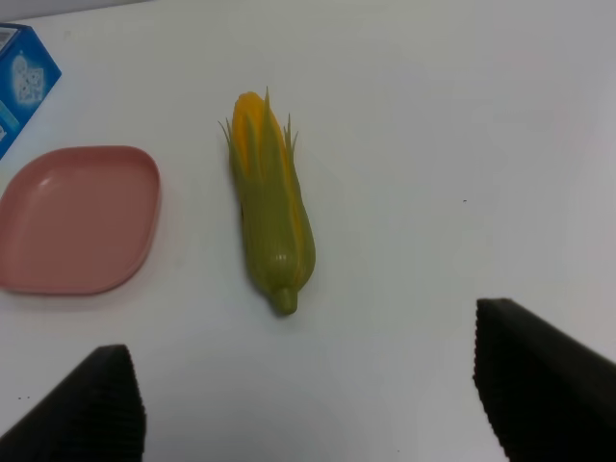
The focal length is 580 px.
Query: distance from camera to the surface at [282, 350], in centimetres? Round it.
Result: ~39 cm
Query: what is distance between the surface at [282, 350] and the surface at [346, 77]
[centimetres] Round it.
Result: ~30 cm
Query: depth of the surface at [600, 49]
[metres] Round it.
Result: ~0.55 m
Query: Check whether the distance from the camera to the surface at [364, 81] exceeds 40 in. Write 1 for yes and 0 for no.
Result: 0
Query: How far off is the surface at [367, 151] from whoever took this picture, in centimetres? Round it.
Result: ~50 cm
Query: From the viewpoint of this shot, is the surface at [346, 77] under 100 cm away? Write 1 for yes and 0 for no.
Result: 1
